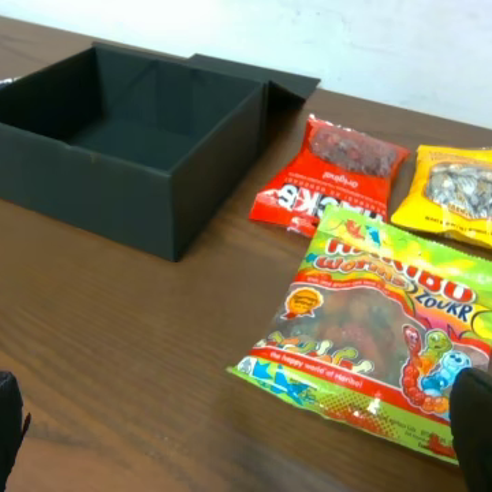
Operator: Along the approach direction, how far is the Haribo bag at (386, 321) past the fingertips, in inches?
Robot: 6.4 inches from the fingertips.
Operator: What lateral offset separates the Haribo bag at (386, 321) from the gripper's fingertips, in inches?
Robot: It comes to 3.9 inches to the right.
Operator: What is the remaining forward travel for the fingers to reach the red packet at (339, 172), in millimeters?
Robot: Estimated 307 millimeters.
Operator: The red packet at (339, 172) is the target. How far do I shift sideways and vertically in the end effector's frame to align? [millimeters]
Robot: It's 95 millimeters to the right and 33 millimeters down in the gripper's frame.
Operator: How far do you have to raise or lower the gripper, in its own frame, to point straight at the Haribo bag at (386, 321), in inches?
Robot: It's 3.5 inches down in the gripper's frame.
